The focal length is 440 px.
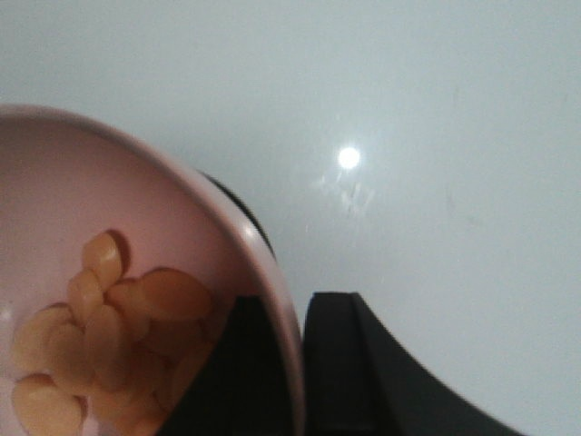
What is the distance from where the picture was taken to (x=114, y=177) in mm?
130

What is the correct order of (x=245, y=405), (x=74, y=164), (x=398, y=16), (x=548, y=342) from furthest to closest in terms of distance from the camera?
(x=398, y=16), (x=548, y=342), (x=74, y=164), (x=245, y=405)

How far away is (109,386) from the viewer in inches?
5.27

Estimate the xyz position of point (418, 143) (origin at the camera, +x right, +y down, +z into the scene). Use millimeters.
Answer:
(84, -44, 303)

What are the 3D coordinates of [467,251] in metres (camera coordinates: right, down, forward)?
(0.115, 0.028, 0.296)

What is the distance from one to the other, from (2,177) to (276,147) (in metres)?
0.194

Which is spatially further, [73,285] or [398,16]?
[398,16]

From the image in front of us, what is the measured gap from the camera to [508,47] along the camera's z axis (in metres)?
0.309

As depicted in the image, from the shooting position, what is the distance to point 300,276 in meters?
0.289

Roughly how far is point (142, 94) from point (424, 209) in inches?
8.14

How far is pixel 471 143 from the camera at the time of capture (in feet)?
0.991

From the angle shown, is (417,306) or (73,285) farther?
(417,306)

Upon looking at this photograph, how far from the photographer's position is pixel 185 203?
0.132m

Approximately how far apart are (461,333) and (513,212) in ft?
0.286

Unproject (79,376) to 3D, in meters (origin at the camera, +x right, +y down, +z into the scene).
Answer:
(-0.065, 0.051, 0.137)

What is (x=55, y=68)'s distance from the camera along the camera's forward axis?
12.07 inches

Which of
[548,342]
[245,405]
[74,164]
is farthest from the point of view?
[548,342]

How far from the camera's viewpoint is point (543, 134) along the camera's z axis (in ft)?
0.991

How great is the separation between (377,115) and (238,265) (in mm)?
200

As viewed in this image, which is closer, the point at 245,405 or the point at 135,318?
the point at 245,405

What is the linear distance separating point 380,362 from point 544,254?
0.261m

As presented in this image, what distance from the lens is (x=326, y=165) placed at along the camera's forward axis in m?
0.302

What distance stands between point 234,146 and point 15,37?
17.1cm
